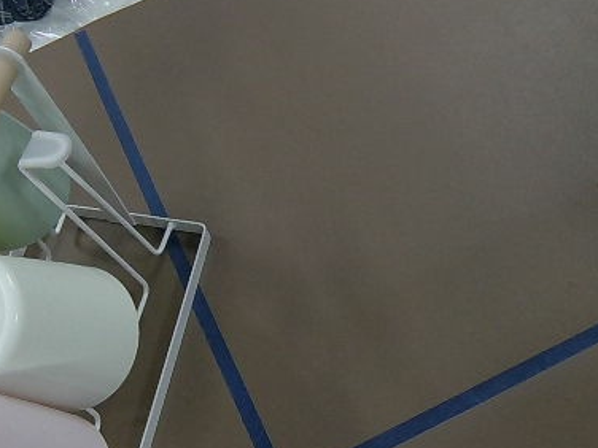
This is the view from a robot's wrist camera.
What is the depth value of the spot at (202, 70)? (in centimeters)
56.1
If I'm looking through this camera, how far away is the spot at (290, 305)? (in centimeters)
46.3
Give the depth of the spot at (317, 173) relative to the camera. (in centimeters)
50.6
whats closer to the camera the spot at (56, 191) or the spot at (116, 118)
spot at (56, 191)
Depth reading at the spot at (363, 405)? (in centimeters)
42.8
Where along the depth axis is the spot at (566, 361), counting from the camera? (in centimeters)
42.5
